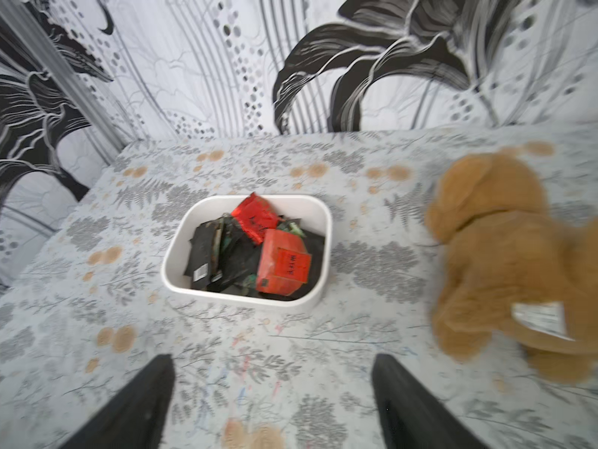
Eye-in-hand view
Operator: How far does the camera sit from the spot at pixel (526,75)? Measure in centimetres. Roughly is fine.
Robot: 44 centimetres.
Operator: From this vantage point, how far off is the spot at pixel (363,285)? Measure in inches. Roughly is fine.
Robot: 14 inches.
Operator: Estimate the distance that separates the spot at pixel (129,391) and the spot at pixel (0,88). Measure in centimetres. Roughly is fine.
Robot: 79 centimetres.
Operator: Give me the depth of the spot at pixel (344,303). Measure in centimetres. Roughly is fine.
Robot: 35 centimetres.
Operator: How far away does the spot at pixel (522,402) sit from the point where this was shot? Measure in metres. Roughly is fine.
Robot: 0.28 metres.
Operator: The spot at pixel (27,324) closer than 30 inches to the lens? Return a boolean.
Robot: True
